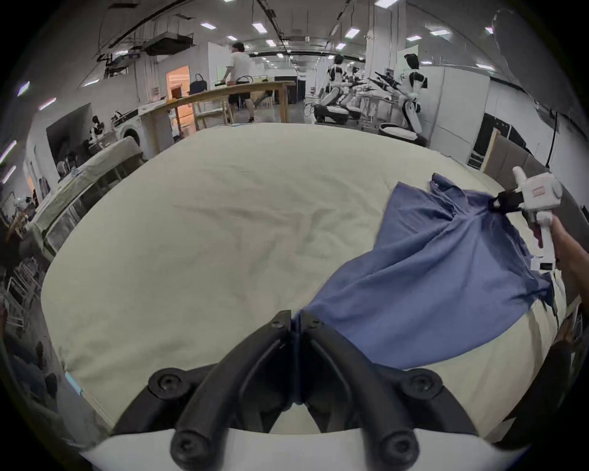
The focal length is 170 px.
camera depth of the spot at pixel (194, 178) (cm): 37
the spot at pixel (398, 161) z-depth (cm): 49
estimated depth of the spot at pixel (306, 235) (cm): 24
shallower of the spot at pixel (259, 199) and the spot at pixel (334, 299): spot at pixel (334, 299)
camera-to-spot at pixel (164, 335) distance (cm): 13
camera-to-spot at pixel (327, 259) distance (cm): 21
